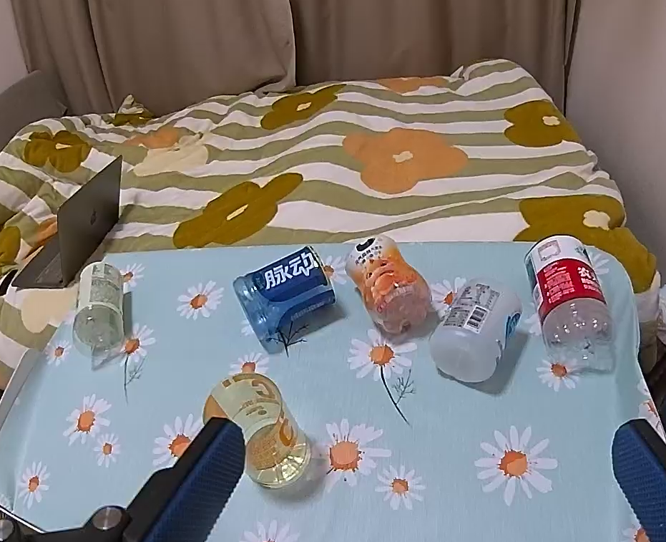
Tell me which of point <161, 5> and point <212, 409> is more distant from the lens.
point <161, 5>

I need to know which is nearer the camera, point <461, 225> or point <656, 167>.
point <461, 225>

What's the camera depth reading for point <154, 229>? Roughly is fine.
998mm

